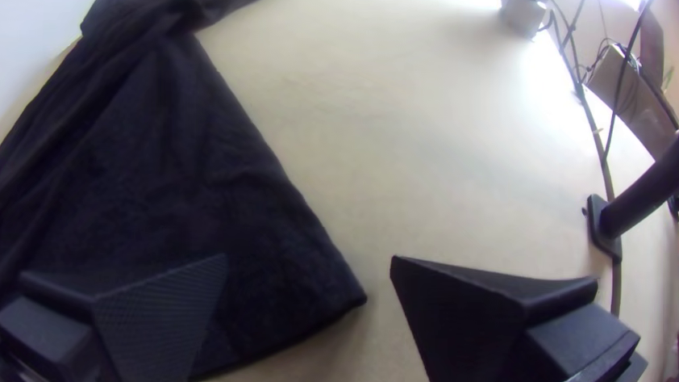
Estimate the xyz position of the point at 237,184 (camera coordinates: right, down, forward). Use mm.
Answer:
(-53, -3, 139)

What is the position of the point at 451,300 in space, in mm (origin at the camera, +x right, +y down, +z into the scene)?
(32, 30, 70)

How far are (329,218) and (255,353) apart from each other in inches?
2.89

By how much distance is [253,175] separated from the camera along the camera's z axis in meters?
0.14

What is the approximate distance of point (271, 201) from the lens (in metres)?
0.14

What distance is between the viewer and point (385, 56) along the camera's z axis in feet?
0.69

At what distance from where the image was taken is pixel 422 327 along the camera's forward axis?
8.3 cm

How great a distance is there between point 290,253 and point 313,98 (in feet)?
0.35

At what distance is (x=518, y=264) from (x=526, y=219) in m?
0.03

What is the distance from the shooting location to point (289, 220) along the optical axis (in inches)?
5.25

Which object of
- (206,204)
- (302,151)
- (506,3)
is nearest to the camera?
(206,204)

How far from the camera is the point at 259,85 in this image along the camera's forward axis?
0.597 ft

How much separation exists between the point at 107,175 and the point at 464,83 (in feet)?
0.90

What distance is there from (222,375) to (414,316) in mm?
86

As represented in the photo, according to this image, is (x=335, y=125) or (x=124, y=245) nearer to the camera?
(x=124, y=245)

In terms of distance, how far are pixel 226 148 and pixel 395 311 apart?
12.6 cm

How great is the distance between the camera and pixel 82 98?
0.493 ft

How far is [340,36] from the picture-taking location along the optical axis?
223mm

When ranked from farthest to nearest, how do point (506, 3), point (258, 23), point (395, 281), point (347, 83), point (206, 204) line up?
point (506, 3)
point (258, 23)
point (347, 83)
point (206, 204)
point (395, 281)

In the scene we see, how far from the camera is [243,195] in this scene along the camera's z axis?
0.448ft

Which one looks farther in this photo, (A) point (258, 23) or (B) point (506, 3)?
(B) point (506, 3)

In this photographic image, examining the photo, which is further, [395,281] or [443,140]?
[443,140]

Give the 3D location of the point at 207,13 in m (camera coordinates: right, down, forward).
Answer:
(-0.131, -0.187, 0.223)
